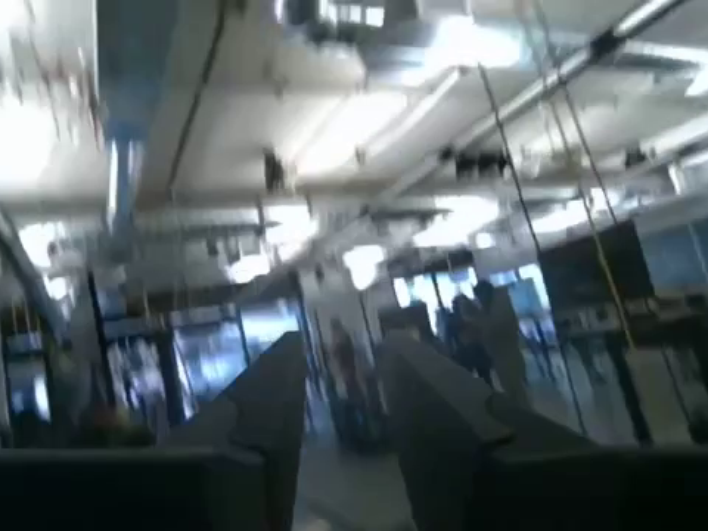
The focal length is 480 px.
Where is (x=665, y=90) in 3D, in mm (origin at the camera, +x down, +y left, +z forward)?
(-1268, -2247, 3708)

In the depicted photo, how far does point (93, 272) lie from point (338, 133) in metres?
2.73

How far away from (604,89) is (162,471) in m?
4.10

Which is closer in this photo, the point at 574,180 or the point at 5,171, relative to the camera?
the point at 5,171

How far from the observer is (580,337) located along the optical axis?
10.275 ft

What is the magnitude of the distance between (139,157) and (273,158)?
1.00 m

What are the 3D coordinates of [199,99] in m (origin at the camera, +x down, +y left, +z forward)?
(-1.035, 0.964, 2.897)

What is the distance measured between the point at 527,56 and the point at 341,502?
330.7cm

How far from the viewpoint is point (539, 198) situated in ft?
14.92

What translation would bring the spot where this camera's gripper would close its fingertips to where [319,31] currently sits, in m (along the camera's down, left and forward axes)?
(-1.236, 0.184, 2.372)

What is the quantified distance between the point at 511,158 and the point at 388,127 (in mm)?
1210

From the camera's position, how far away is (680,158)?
425.3cm

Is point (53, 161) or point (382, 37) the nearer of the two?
point (382, 37)

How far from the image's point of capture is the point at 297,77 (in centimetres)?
292.3

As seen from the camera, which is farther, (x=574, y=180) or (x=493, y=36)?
(x=574, y=180)

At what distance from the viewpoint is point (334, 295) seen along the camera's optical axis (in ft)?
15.67

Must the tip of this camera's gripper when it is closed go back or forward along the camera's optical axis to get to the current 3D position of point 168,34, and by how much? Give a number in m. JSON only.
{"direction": "forward", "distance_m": 2.289}

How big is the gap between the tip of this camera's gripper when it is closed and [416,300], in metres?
4.60

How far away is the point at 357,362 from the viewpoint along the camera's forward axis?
4.65m

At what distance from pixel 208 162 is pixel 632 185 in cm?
356.5

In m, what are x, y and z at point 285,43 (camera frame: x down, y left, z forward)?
(-1.242, 0.388, 2.647)

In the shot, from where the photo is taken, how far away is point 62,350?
13.571 ft

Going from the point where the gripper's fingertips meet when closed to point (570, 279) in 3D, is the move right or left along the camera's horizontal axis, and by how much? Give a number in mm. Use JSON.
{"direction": "right", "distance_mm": 1311}

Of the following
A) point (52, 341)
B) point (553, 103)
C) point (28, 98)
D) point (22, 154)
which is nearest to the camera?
point (28, 98)

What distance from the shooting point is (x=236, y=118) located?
3.15 metres

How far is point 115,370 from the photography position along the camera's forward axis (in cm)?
407.8

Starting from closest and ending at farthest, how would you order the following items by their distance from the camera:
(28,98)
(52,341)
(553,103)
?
(28,98) → (553,103) → (52,341)
